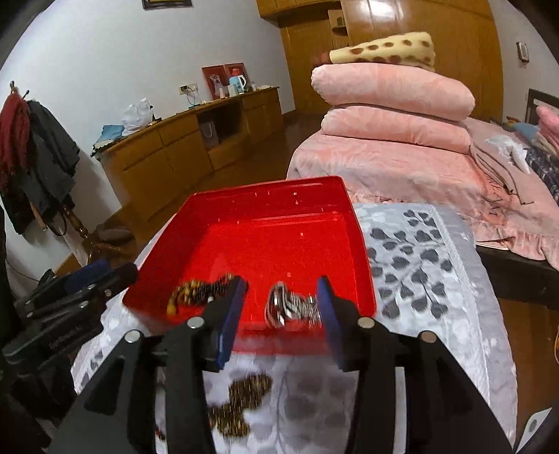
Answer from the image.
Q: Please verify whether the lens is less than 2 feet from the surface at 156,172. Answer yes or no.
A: No
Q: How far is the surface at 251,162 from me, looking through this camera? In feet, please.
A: 6.4 feet
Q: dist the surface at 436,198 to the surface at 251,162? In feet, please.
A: 5.5 feet
